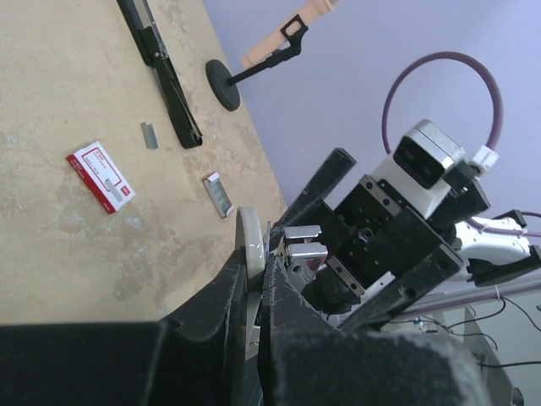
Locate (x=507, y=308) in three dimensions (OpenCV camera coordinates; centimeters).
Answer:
(69.1, 30.6, 97.2)

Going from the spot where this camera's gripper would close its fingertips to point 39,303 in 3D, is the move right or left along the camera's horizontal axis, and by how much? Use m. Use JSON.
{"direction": "left", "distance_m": 0.175}

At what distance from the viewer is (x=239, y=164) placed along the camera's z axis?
0.687 metres

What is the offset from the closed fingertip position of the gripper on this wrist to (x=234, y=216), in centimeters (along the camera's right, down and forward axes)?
(-6.6, -0.4, 44.4)

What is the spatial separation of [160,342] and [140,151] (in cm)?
41.6

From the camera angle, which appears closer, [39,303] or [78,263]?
[39,303]

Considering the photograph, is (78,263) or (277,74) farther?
(277,74)

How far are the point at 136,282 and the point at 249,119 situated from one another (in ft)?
1.900

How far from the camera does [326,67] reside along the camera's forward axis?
2.619 feet

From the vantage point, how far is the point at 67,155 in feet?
1.036

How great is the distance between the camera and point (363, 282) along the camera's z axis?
0.965 ft

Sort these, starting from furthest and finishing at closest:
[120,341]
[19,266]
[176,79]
1. [176,79]
2. [19,266]
3. [120,341]

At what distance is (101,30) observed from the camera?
1.375 ft

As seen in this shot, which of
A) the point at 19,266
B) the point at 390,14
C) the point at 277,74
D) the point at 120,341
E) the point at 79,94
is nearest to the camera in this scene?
the point at 120,341

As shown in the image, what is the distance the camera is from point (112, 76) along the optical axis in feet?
1.344

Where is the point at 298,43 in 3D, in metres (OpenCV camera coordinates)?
(0.046, -0.322, 0.651)

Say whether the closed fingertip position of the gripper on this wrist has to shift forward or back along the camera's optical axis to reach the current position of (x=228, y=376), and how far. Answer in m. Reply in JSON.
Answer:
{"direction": "back", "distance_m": 0.058}

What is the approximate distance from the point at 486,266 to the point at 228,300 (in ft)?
1.898

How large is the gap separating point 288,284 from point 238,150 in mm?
625

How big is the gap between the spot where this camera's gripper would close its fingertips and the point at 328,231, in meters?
0.152

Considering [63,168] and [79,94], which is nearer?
[63,168]

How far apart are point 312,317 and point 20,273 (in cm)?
26.3

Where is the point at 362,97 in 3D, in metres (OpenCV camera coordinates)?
(0.209, -0.262, 0.796)

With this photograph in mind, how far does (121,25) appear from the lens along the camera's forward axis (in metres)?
0.463

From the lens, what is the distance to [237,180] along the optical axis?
0.658 meters

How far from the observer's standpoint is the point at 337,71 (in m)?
0.794
